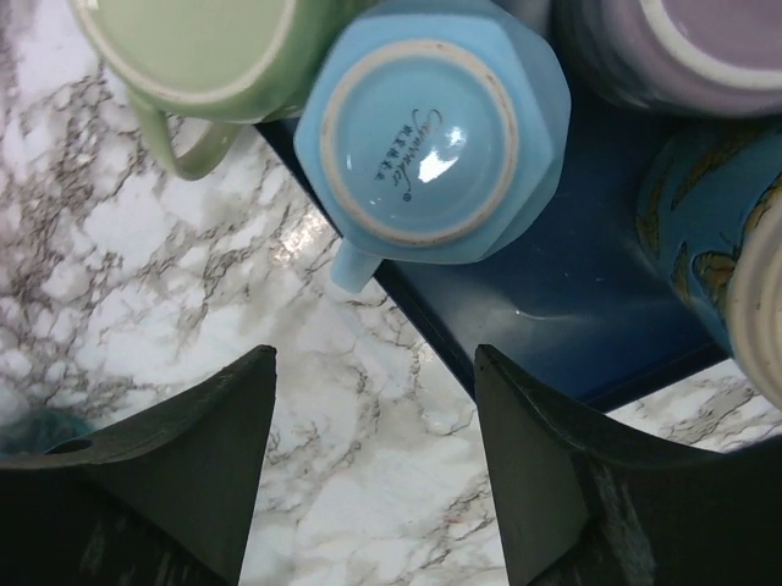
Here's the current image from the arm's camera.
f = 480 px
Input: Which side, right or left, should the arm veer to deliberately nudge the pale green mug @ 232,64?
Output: Left
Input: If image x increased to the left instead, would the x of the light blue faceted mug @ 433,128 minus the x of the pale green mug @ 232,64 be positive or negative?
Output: Negative
